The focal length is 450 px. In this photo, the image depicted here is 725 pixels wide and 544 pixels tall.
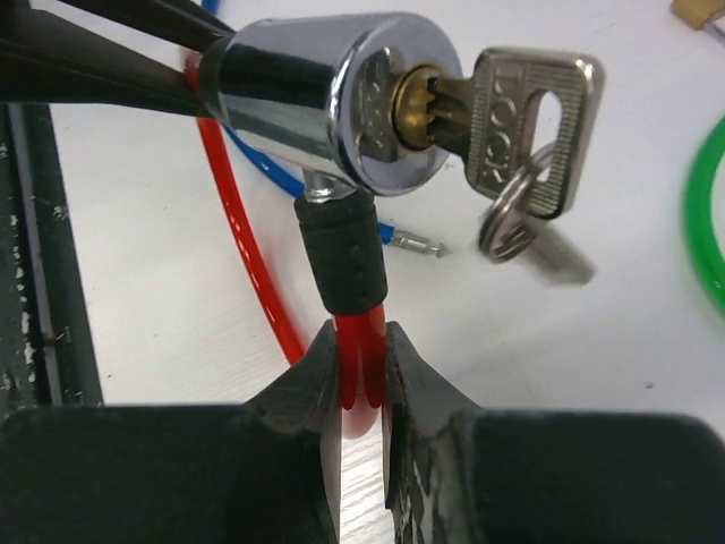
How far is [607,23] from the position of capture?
12.24 inches

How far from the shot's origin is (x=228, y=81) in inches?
3.62

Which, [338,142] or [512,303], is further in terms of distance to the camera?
[512,303]

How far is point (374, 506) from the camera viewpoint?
0.762 ft

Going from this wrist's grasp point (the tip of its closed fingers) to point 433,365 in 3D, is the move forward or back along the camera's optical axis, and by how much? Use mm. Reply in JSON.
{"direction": "forward", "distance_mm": 102}

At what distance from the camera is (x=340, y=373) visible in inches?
4.41

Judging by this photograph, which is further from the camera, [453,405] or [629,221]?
[629,221]

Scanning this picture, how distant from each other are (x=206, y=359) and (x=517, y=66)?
260mm

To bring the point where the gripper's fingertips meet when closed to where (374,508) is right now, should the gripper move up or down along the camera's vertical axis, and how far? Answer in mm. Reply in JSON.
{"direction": "down", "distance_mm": 103}

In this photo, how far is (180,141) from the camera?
34.5 centimetres

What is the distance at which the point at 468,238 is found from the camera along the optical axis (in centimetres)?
27.4

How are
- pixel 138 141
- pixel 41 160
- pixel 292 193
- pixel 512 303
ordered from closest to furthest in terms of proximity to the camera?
pixel 512 303 → pixel 292 193 → pixel 138 141 → pixel 41 160

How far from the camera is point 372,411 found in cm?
12.3

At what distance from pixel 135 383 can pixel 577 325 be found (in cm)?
27.0

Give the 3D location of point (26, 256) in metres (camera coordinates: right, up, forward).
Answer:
(-0.261, 0.016, 0.336)

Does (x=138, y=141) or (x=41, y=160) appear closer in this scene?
(x=138, y=141)

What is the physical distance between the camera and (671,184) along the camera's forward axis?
26.3 cm

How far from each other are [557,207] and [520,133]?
13 millimetres

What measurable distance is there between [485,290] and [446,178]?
8.0 centimetres

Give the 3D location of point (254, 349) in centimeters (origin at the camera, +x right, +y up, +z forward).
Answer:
(-6.9, -4.5, 27.4)

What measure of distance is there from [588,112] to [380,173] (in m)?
0.035

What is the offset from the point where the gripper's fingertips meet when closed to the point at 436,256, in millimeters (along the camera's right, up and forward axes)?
(44, 31, 123)

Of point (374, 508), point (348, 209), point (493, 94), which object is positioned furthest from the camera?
point (374, 508)

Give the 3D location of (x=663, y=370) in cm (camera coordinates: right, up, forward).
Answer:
(15.5, -4.9, 22.9)

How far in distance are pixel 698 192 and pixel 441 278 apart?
0.154m

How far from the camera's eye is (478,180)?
75mm

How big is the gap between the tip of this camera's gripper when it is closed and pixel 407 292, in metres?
0.123
